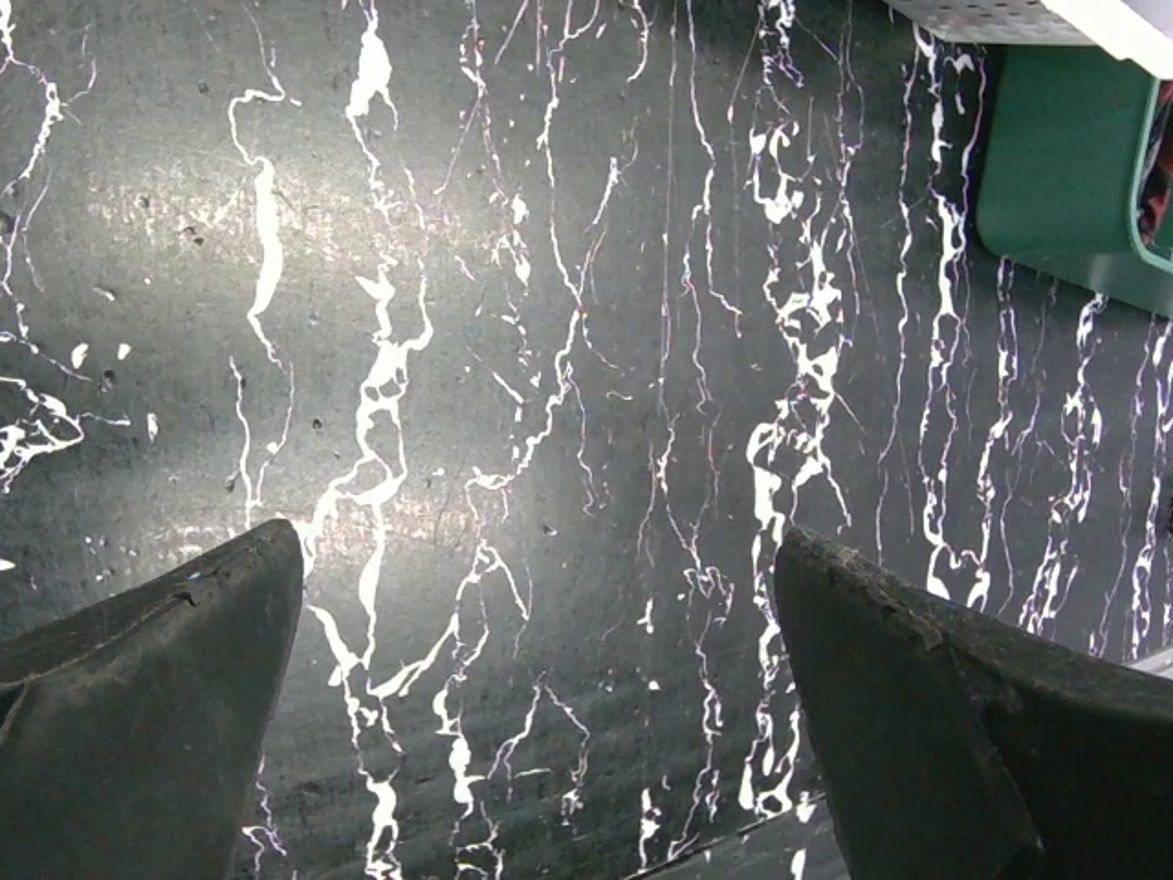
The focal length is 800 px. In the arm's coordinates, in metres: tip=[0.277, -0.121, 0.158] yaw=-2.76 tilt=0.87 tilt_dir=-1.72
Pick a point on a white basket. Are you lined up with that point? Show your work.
White basket: at (1148, 44)
Going straight down, the gripper lands at: (323, 443)
Offset right in the picture ≈ 0.301 m
Offset up in the picture ≈ 0.151 m
Picture right, in the arm's axes = (cos(yaw), sin(yaw)) = (cos(-2.76), sin(-2.76)) = (-0.928, -0.372)
Picture up, in the arm's axes = (-sin(yaw), cos(yaw)) = (0.372, -0.928)
Move = offset right * picture right + offset up * picture up = 0.301 * (-0.928, -0.372) + 0.151 * (0.372, -0.928) = (-0.223, -0.252) m
Target = tip + move = (0.277, -0.121) + (-0.223, -0.252) = (0.054, -0.373) m
Distance to move = sqrt((-0.223)^2 + (-0.252)^2) = 0.337 m
Lined up (within 0.02 m)? 0.337 >= 0.02, so no
